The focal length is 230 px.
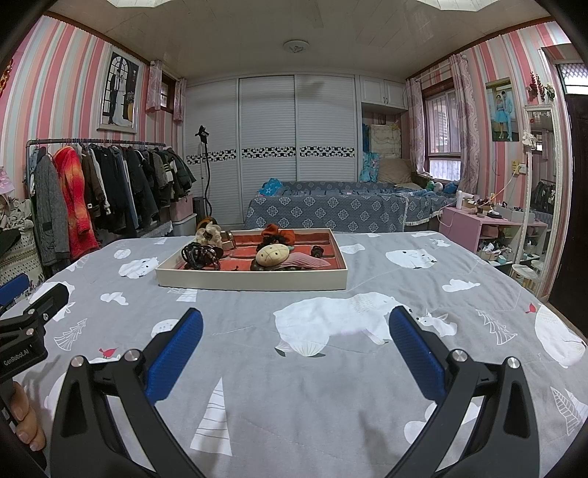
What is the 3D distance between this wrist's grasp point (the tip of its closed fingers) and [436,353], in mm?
85

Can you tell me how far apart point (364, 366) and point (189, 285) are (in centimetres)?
30.0

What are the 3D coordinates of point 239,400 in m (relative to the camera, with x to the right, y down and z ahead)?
(-0.048, 0.140, 0.159)

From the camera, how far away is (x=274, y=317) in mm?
286

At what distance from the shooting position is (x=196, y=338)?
93 mm

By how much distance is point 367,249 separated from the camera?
1.615ft

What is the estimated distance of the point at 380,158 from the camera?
3.529 m

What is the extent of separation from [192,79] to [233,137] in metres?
1.443

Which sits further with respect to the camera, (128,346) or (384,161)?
(384,161)

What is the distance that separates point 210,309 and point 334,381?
7.91 inches

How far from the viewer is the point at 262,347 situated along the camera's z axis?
0.756ft

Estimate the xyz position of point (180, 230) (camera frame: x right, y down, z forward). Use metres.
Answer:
(-1.542, -0.146, 2.785)

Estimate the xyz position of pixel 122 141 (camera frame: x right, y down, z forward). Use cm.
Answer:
(-166.6, -96.7, 156.2)

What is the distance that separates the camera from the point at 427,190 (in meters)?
2.685

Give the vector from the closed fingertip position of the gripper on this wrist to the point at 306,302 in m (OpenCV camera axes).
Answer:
(0.016, 0.051, 0.186)

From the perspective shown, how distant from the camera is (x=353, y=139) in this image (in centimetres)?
339.9

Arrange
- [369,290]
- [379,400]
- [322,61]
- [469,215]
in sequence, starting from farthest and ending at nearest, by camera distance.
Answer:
[322,61] → [469,215] → [369,290] → [379,400]

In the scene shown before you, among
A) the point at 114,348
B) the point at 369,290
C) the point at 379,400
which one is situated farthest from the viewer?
the point at 369,290

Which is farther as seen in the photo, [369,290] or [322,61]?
[322,61]

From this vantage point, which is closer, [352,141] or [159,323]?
[159,323]

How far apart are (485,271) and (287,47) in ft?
11.077

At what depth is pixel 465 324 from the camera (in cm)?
21.7

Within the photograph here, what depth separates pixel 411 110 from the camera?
9.544 feet

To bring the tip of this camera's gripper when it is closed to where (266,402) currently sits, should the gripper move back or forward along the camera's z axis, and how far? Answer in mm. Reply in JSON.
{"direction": "forward", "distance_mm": 30}

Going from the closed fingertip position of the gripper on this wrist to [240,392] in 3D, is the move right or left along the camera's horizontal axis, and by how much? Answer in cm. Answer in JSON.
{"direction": "left", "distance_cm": 5.0}

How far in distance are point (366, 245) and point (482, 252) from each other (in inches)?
65.15

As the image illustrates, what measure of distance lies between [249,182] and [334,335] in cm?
360.1
